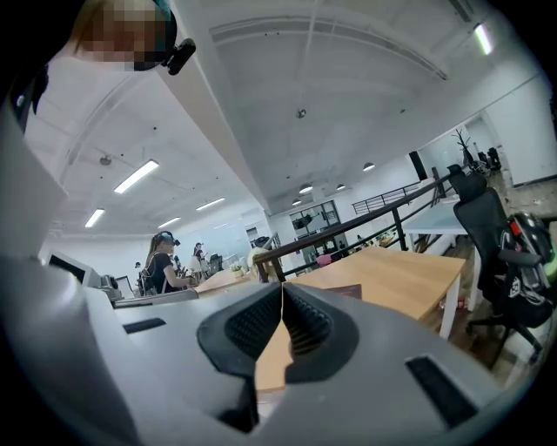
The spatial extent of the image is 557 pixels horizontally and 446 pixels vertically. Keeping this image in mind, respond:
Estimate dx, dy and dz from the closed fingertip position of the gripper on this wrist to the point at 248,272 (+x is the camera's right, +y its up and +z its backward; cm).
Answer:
(-43.9, -64.6, -150.8)

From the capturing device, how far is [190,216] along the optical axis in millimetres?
5017

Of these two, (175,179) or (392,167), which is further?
(392,167)

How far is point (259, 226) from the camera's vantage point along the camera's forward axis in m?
5.39

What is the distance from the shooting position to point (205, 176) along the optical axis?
13.081 feet

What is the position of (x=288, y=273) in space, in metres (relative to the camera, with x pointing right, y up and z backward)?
(0.055, -0.492, -1.133)

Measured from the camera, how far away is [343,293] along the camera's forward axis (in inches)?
23.01

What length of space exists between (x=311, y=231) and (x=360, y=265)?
6.70 m

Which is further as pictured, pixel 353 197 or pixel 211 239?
pixel 353 197

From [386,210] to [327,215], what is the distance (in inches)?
253.90

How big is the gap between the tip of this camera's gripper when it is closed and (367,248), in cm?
118.5

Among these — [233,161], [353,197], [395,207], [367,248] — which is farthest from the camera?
[353,197]

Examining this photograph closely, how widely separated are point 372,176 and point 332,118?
4318mm

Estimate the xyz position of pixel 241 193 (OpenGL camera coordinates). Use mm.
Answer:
(-1755, 1080, -5409)

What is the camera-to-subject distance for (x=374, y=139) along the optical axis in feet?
13.17

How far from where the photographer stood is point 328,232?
1138mm

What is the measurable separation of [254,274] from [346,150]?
222.12 inches

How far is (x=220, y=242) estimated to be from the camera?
5.03 metres

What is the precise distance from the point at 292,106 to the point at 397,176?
16.794ft

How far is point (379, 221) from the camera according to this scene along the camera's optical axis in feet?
18.54

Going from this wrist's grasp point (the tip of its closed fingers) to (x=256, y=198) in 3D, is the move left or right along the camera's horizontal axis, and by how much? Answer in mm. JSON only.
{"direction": "left", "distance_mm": 714}

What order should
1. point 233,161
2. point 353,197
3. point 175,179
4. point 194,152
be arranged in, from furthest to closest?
1. point 353,197
2. point 175,179
3. point 194,152
4. point 233,161

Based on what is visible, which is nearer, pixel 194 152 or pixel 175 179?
pixel 194 152

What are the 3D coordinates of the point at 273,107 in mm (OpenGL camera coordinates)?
(-179, 2284, -2199)

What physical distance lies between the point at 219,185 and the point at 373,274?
17.862 ft

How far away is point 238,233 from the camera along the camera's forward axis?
5184 millimetres

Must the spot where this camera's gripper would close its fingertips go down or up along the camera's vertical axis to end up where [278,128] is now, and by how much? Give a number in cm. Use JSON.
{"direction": "up", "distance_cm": 227.7}
